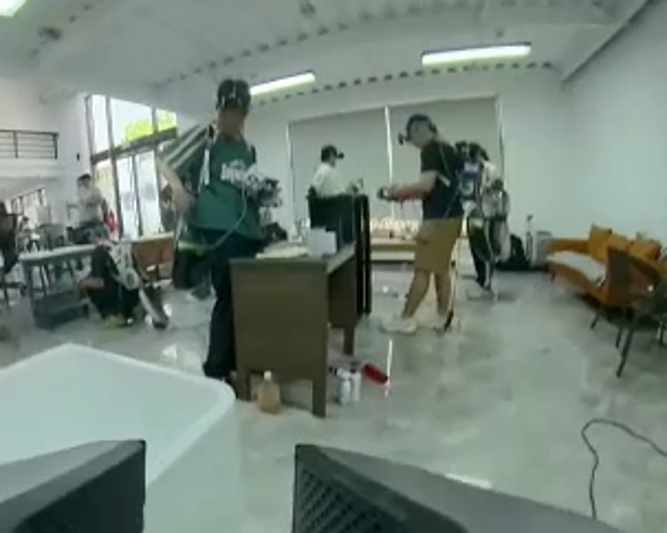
I want to know how far the spot at 487,98 is from the camera. Give it in meters.
4.64
Please report the distance between the lens and the spot at 282,38. Give it in meters.
3.27
Quick sanity check: the spot at 406,362 more than 3.8 metres out from the camera? (yes/no)
No.
distance from the spot at 34,1 to the spot at 406,362 (meters)?
3.77
Find the distance between the spot at 34,1 and the camera. Give it in meters.
1.46
Depth check: is the spot at 529,212 in front of the spot at 307,320 from the camera's point of view? (yes/no)
No.
